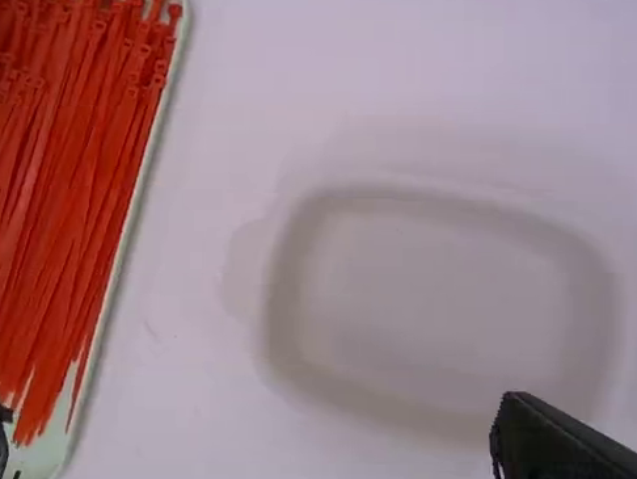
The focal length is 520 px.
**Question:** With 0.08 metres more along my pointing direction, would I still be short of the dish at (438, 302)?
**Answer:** yes

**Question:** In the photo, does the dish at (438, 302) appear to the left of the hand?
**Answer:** no

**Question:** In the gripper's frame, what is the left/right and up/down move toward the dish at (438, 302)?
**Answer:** right 0.115 metres; down 0.101 metres

